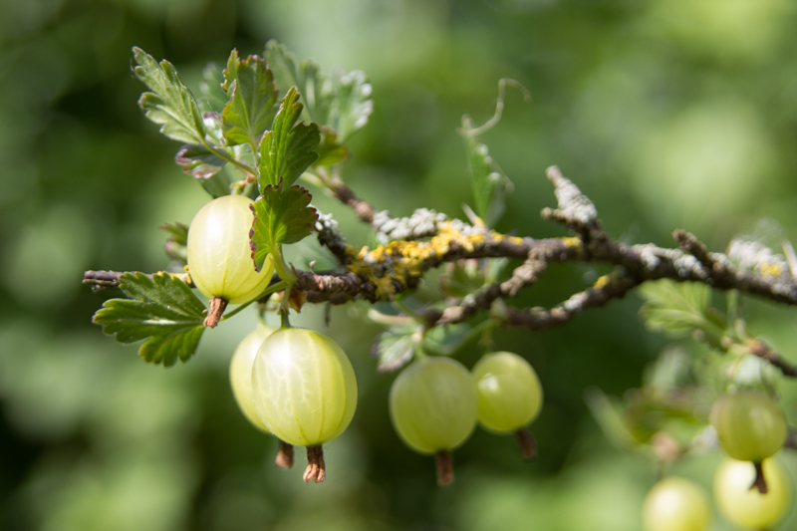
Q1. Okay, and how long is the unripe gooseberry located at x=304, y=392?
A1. It comes to about 0.9 inches.

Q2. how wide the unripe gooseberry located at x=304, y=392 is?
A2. I'd estimate 0.6 inches.

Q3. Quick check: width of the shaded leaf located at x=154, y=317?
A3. Somewhere near 0.6 inches.

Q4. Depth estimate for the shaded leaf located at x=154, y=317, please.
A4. It's 4.7 inches away.

